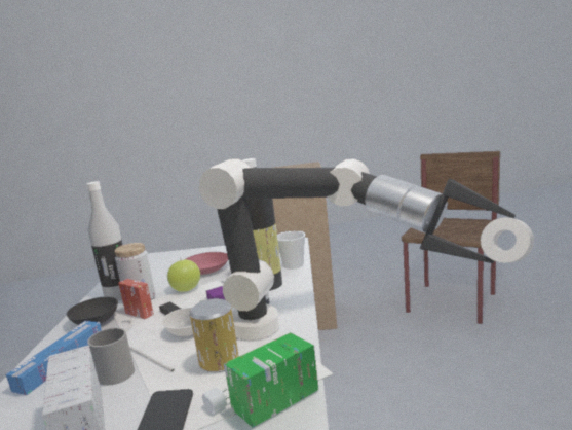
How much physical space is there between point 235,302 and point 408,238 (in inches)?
76.01

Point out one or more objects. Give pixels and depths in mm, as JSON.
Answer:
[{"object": "bowl", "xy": [208, 261], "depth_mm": 1349}, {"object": "bottle", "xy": [104, 242], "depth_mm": 1115}, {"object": "can", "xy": [214, 334], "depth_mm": 776}, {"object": "box", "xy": [271, 378], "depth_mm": 663}]

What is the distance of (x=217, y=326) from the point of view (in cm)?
77.4

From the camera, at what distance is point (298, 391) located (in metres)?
0.699

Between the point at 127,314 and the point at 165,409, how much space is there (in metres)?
0.420

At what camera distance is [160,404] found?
0.709 metres

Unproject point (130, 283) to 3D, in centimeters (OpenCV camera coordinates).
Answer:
(-35.4, 15.6, 103.8)

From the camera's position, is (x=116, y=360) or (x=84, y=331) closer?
(x=116, y=360)

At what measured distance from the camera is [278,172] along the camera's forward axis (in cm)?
87.7

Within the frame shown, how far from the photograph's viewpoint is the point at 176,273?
112.7 centimetres

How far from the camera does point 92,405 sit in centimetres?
59.7

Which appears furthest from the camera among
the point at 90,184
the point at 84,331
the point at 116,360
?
the point at 90,184

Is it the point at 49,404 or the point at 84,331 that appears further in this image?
the point at 84,331

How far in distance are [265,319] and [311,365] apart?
0.683 ft

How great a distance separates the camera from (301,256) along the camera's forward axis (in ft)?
4.073

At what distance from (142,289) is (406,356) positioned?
1698mm

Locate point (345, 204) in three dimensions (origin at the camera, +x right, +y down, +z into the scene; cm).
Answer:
(11.2, -1.9, 91.8)

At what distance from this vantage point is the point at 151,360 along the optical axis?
84.9 centimetres
